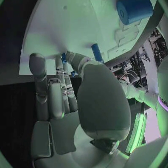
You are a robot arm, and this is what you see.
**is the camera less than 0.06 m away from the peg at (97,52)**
No

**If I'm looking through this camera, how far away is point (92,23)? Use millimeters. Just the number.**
74

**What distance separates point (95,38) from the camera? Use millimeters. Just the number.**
117

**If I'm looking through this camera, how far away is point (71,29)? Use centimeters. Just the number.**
7.5

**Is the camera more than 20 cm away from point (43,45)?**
No

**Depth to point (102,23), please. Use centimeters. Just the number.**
7.8

